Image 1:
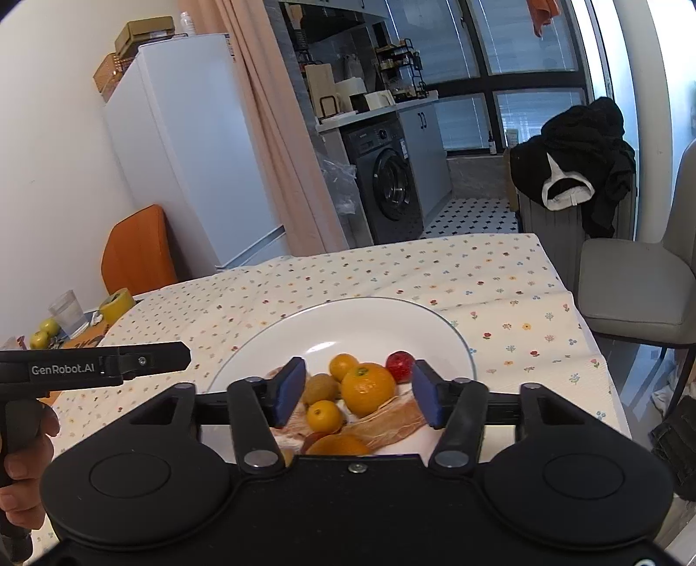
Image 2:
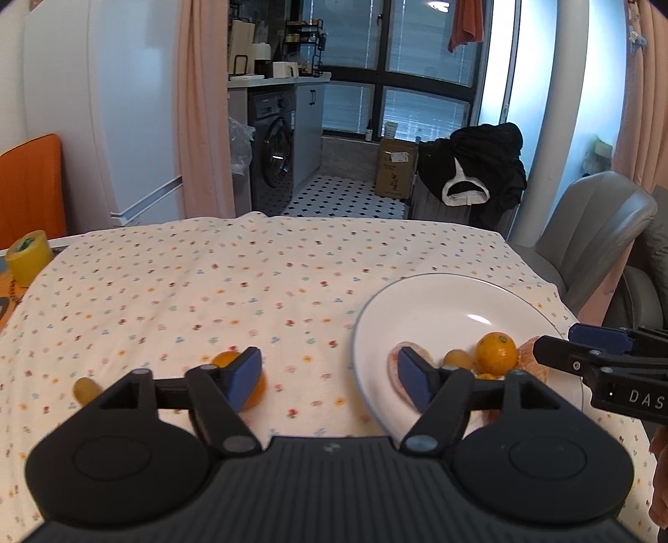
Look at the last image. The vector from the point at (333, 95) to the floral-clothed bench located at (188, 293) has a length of 2.651 m.
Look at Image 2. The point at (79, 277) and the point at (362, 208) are 2.039 m apart.
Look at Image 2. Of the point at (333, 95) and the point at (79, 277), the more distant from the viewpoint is the point at (333, 95).
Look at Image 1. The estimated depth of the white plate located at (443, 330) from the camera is 0.235 m.
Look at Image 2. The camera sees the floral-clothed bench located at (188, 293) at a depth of 0.294 m.
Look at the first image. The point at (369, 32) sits 2.124 m from the camera.
